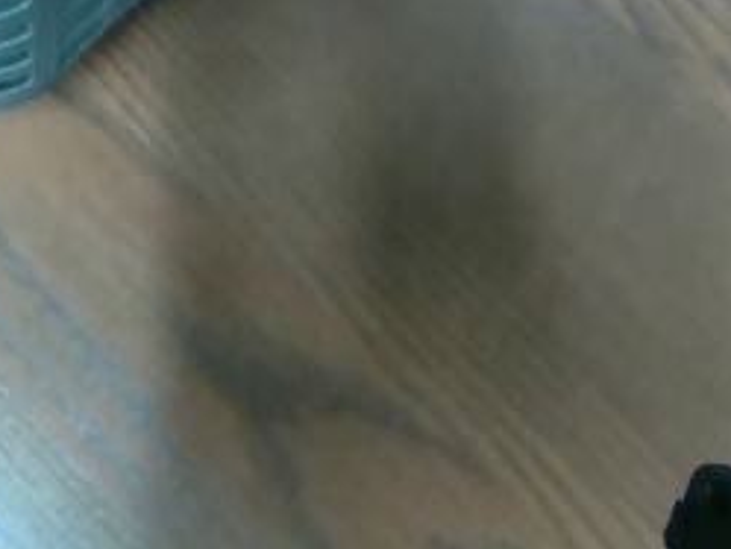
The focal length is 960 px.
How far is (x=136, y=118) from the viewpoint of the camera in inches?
13.59

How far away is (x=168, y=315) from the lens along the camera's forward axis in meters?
0.335

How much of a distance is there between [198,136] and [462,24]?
11.9 centimetres

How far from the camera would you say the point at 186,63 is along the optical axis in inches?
13.96

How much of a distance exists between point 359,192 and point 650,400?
13.1 cm

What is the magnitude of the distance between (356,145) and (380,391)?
0.093m

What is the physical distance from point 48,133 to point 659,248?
238 mm

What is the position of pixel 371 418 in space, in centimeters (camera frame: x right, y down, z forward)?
(0.1, 5.0, 34.8)

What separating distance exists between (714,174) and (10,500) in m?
0.297

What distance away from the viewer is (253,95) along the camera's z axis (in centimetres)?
36.0

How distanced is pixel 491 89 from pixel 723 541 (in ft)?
1.015

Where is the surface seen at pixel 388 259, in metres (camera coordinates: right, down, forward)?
(0.007, -0.006, 0.361)

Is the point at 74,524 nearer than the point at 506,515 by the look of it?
Yes

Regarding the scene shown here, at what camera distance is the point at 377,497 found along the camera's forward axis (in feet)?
1.126

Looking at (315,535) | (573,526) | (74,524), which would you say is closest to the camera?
(74,524)

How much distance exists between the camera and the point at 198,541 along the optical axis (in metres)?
0.323

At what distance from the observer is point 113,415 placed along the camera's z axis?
0.323m

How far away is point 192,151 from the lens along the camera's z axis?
1.144 feet

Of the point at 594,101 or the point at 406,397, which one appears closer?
the point at 406,397

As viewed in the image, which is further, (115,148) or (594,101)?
(594,101)

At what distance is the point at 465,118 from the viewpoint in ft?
1.253

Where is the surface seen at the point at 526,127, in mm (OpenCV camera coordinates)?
(62, -59, 388)

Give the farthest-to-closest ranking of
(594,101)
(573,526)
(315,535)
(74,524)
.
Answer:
(594,101) > (573,526) > (315,535) > (74,524)
